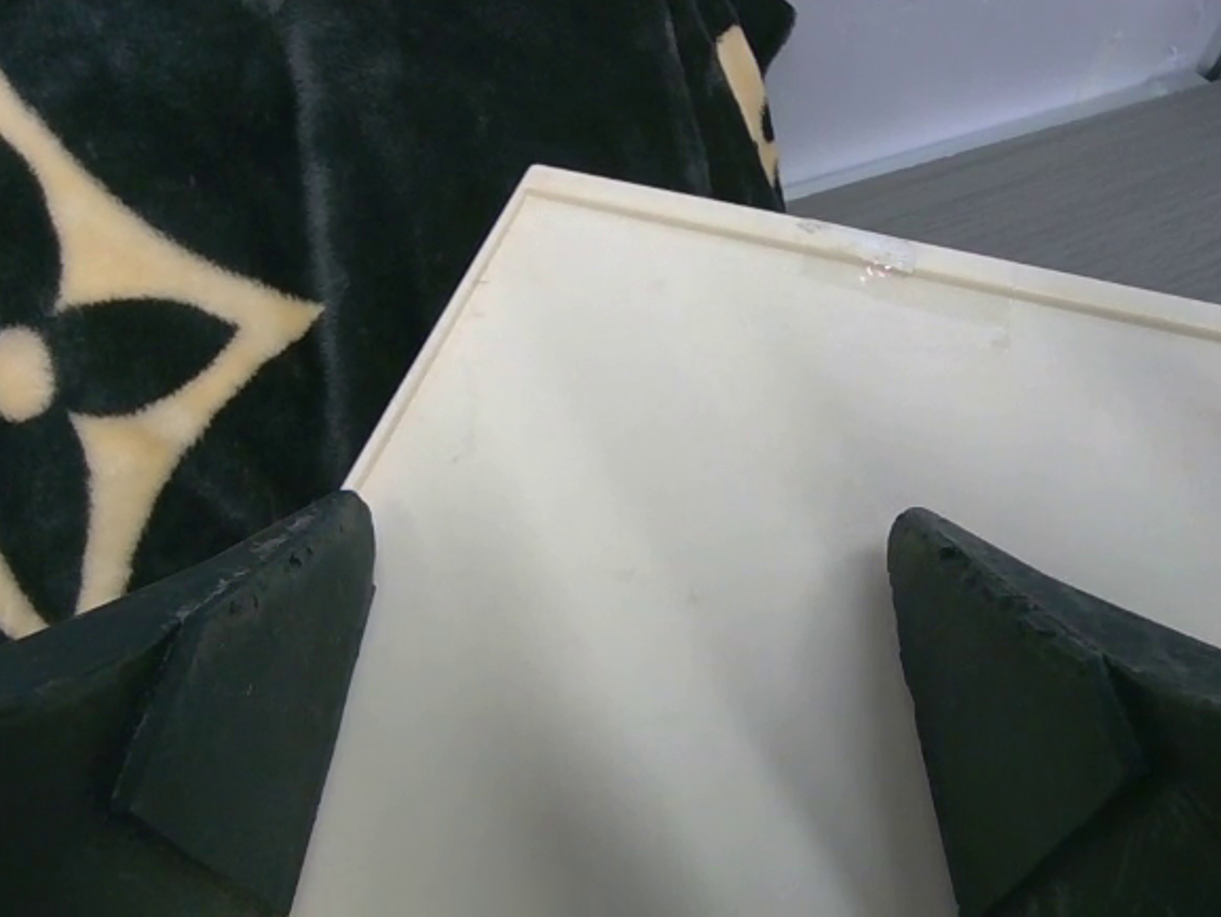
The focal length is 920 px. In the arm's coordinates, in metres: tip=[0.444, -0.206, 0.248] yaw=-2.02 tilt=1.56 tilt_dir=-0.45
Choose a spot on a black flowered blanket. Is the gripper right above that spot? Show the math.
Black flowered blanket: pixel (144, 134)
Going straight down, the gripper lands at: (624, 539)
Gap right in the picture ~ -0.132 m
Gap up in the picture ~ 0.134 m
Picture right, in the arm's axes = (cos(yaw), sin(yaw)) = (cos(-2.02), sin(-2.02)) = (-0.434, -0.901)
Picture up, in the arm's axes = (-sin(yaw), cos(yaw)) = (0.901, -0.434)
Move = gap right * picture right + gap up * picture up = -0.132 * (-0.434, -0.901) + 0.134 * (0.901, -0.434) = (0.178, 0.061) m
Target = tip + move = (0.444, -0.206) + (0.178, 0.061) = (0.622, -0.145) m
Distance to move = sqrt(0.178**2 + 0.061**2) = 0.188 m
Lined up (within 0.02 m)? 0.188 >= 0.02, so no
